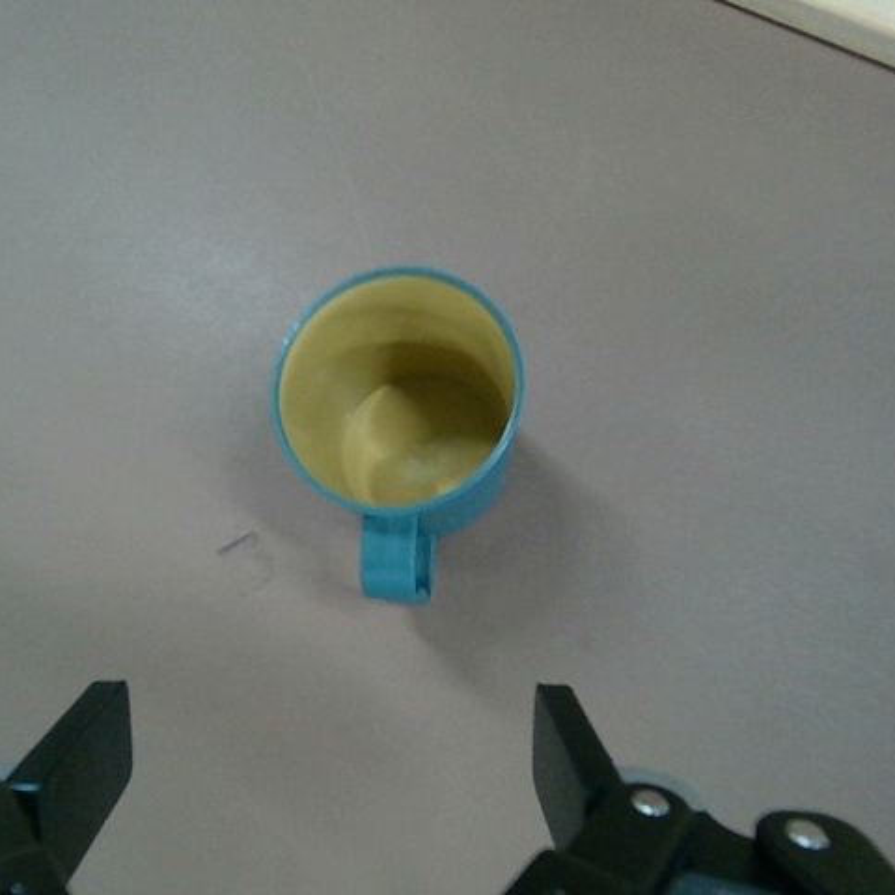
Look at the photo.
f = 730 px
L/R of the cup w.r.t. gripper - right
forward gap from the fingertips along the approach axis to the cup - 6.7 inches
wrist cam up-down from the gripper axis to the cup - 3.2 inches up
